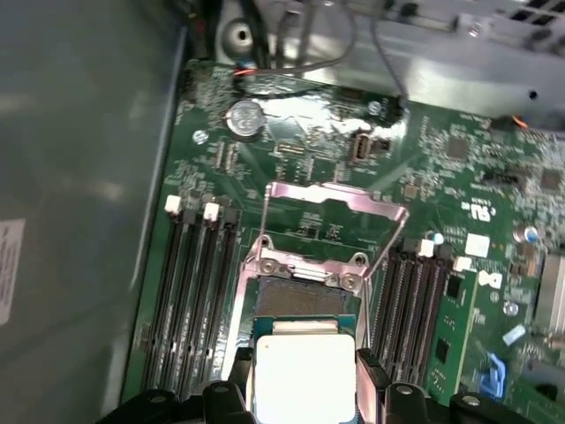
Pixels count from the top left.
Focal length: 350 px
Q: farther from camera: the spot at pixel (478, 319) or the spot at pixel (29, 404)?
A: That's the spot at pixel (478, 319).
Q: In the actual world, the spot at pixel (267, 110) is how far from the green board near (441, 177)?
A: Somewhere around 108 mm.
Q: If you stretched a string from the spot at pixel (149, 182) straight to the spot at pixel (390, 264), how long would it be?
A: 140 mm or so.
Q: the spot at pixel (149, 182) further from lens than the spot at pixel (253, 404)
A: yep
